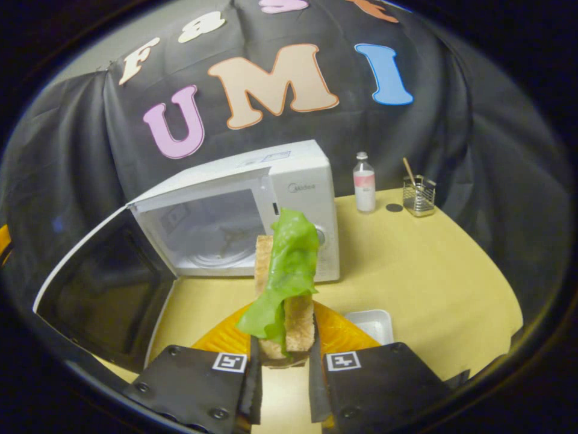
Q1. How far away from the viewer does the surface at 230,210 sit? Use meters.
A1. 0.506

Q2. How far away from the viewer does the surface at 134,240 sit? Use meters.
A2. 0.320

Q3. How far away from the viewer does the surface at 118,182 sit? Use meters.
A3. 0.690

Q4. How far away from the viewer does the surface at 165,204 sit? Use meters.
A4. 0.302

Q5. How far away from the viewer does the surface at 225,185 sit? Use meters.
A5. 0.281

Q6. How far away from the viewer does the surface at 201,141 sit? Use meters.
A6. 0.601

